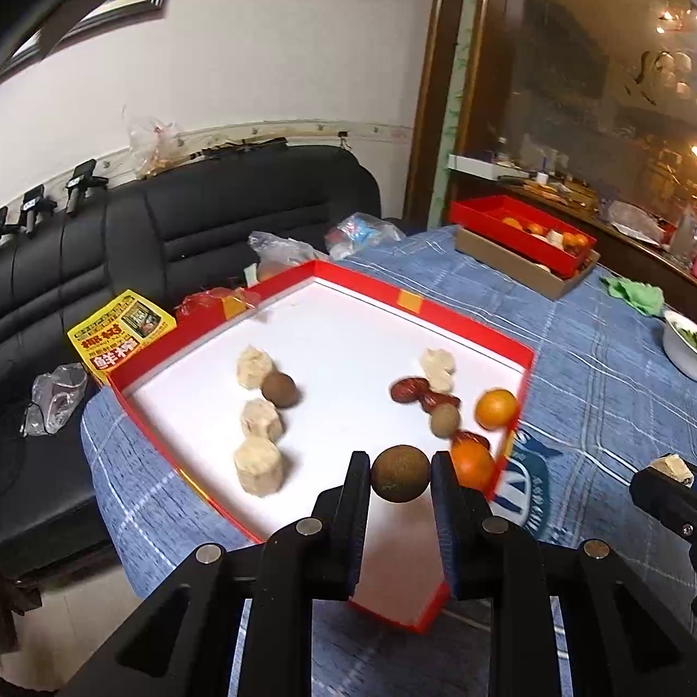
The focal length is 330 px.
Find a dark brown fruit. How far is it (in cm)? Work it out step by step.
Pixel: (401, 468)
Opposite edges: (400, 445), (400, 502)
Size in pixels = 502 − 445 = 57 px
True size ≈ 2.1 cm
Distance = focal length × true size / size in pixels = 330 × 2.1 / 57 = 12.2 cm
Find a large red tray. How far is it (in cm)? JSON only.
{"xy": [482, 215], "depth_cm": 49.5}
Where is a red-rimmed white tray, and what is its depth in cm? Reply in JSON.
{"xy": [344, 332], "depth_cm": 30.7}
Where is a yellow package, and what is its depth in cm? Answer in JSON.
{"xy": [131, 322], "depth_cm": 61.1}
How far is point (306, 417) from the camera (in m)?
0.226
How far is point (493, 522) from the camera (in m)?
0.081
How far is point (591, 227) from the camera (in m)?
0.757
